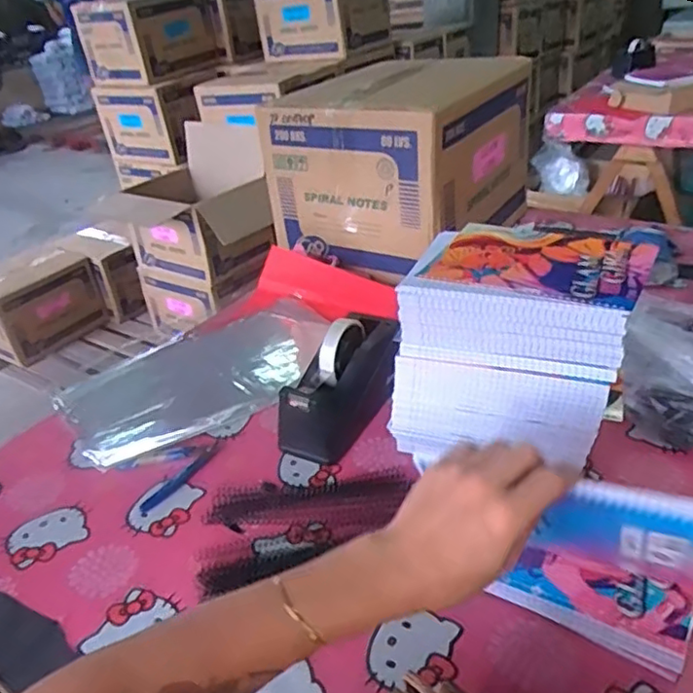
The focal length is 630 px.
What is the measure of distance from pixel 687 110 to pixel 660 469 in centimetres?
191.3

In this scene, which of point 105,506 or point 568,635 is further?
point 105,506

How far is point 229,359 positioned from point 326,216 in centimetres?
31.3

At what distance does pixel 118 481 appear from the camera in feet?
2.48

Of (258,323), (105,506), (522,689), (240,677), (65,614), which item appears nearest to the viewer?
(240,677)

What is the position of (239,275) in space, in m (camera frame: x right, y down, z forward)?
(-0.411, -0.272, 2.431)

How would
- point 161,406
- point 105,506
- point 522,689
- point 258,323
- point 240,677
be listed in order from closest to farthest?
point 240,677, point 522,689, point 105,506, point 161,406, point 258,323

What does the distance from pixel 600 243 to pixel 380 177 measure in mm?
466

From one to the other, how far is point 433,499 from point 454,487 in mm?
16

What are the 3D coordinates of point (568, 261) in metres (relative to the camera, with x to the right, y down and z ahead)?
(0.218, -0.083, 0.618)

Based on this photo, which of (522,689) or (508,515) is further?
(522,689)

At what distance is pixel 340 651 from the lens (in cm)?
53.9

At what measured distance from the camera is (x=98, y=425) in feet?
2.84

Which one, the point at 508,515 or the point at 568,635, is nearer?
the point at 508,515

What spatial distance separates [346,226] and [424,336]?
567 mm

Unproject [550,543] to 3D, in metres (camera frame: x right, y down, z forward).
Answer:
(0.189, 0.182, 0.583)

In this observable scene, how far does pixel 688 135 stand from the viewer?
2.04 meters

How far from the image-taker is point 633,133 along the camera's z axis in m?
2.11

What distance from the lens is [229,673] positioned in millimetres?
364

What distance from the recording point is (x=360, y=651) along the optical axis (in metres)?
0.54

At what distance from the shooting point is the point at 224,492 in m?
0.71

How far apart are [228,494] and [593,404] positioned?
39.6 cm

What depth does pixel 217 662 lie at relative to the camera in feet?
1.19
